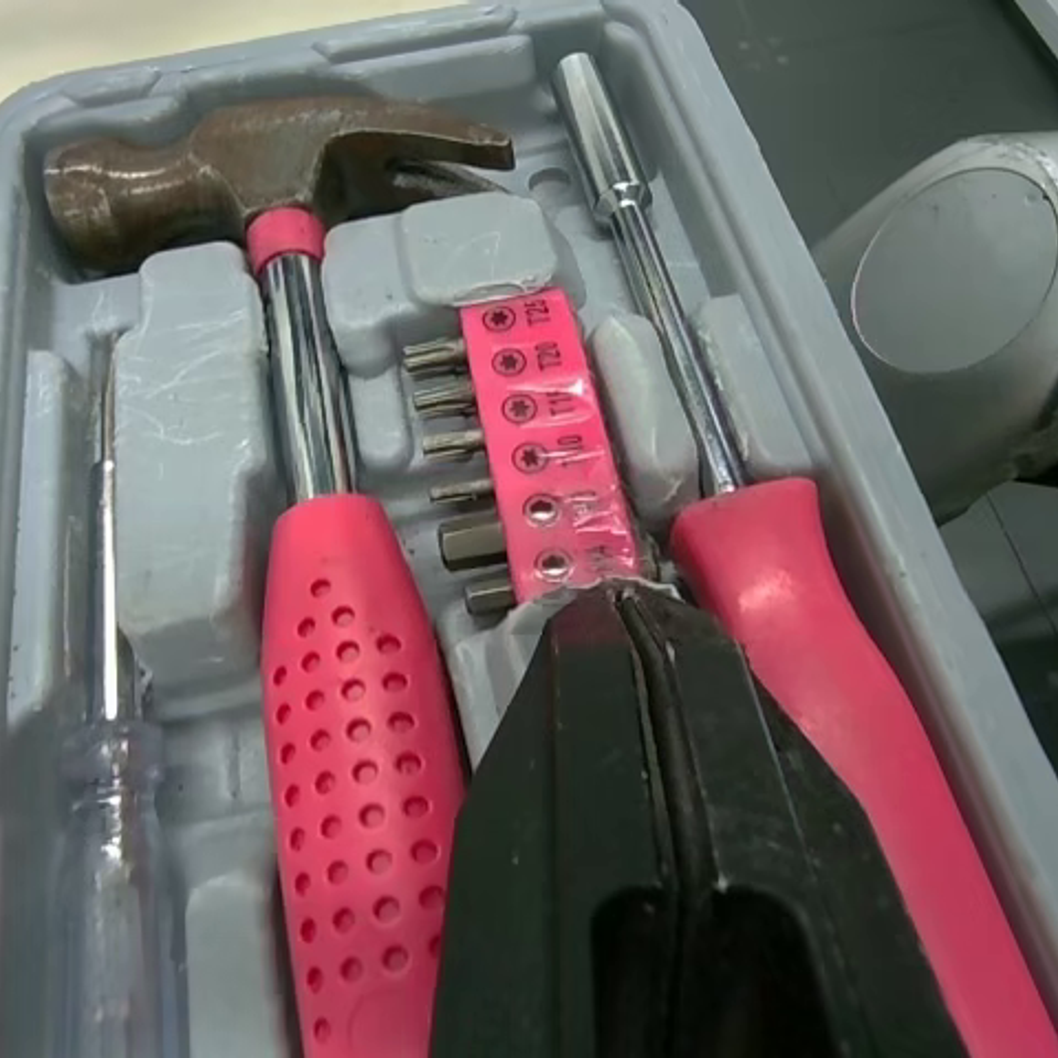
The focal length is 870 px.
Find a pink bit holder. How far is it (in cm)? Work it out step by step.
Location: (523, 441)
Edges: (487, 456), (605, 429)
Size in pixels = √((605 - 487)² + (456 - 429)²) = 121 px
True size ≈ 1.5 cm
Distance = focal length × true size / size in pixels = 870 × 1.5 / 121 = 10.8 cm
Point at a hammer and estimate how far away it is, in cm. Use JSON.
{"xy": [314, 441], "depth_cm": 11.0}
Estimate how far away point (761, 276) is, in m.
0.114
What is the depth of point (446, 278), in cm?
11.7
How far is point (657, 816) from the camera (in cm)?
6.1
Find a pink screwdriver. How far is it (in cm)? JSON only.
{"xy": [783, 576], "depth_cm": 9.2}
